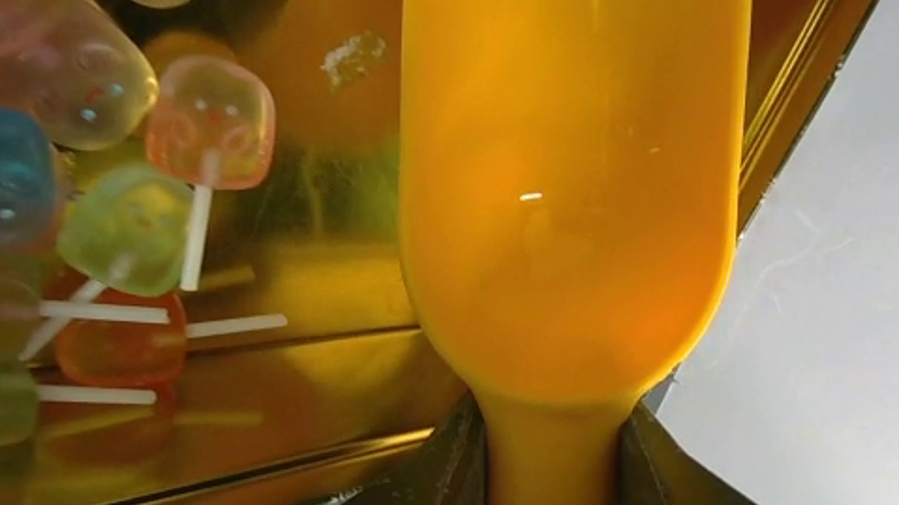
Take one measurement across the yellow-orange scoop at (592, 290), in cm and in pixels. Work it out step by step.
Physical size ≈ 4.9 cm
Endpoints: (408, 287), (721, 293)
Size in the image = √((721 − 408)² + (293 − 287)²) = 313 px
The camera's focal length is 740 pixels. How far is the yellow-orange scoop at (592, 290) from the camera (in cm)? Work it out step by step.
Distance from the camera = focal length × physical size / size in the image = 740 × 4.9 / 313 = 11.6 cm
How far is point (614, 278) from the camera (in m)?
0.113
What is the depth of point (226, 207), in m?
0.143
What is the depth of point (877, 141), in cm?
47.5
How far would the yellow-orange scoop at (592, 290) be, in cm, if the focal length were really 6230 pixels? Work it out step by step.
Distance from the camera = focal length × physical size / size in the image = 6230 × 4.9 / 313 = 97.5 cm
